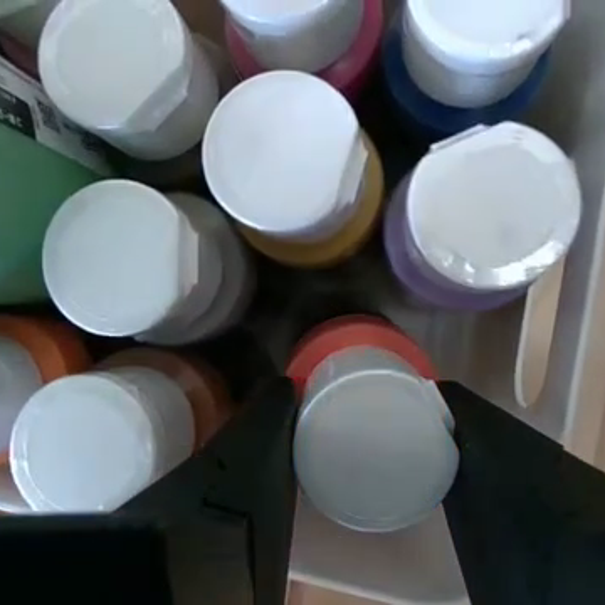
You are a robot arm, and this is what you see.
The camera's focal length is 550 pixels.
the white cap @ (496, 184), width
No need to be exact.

Approximately 1 inch

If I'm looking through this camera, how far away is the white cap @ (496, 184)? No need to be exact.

Approximately 3 inches

